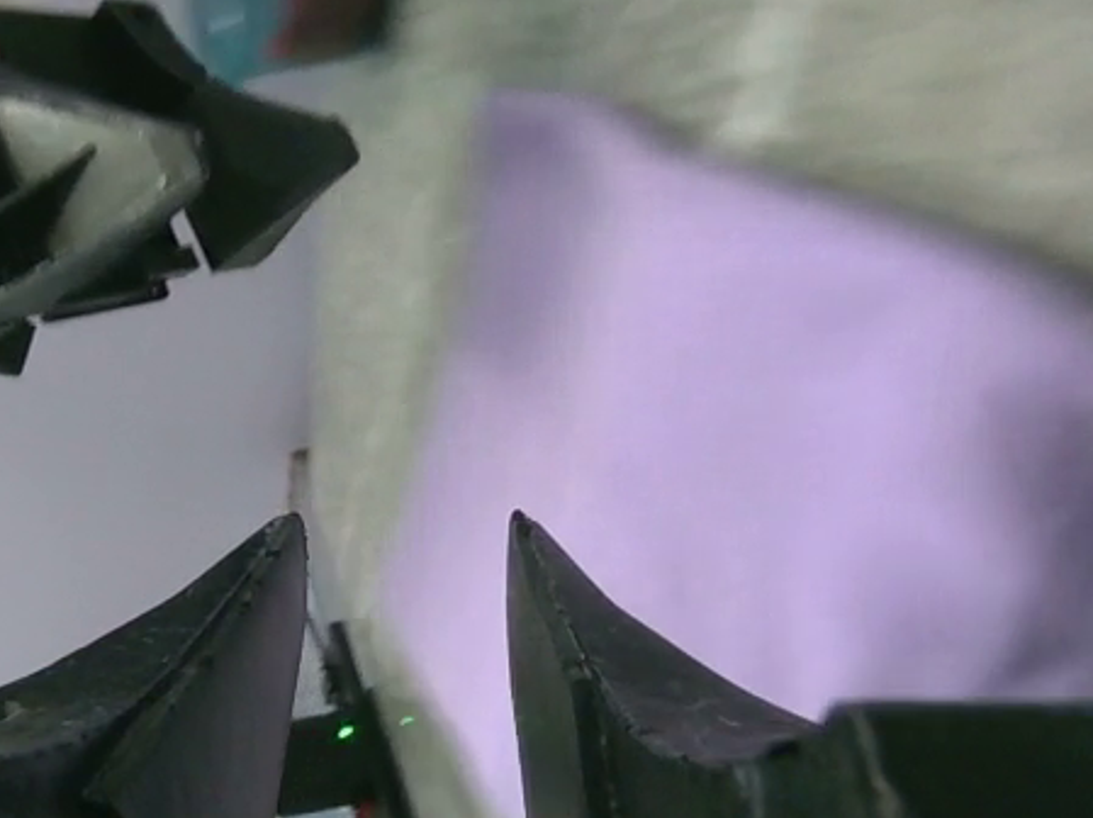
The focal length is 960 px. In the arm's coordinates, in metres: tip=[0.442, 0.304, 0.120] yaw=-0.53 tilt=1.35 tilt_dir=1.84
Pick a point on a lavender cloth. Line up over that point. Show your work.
Lavender cloth: pixel (865, 458)
Where the gripper would land: (866, 501)
Error right in the image ≈ -0.001 m
Error up in the image ≈ 0.008 m
Image right, in the arm's axes = (cos(yaw), sin(yaw)) = (cos(-0.53), sin(-0.53)) = (0.863, -0.506)
Image up, in the arm's axes = (-sin(yaw), cos(yaw)) = (0.506, 0.863)
Move = error right × image right + error up × image up = -0.001 × (0.863, -0.506) + 0.008 × (0.506, 0.863) = (0.003, 0.007) m
Target = tip + move = (0.442, 0.304) + (0.003, 0.007) = (0.445, 0.311) m
Distance to move = √(0.003² + 0.007²) = 0.008 m
Lined up already (within 0.02 m)? 0.008 < 0.02, so yes
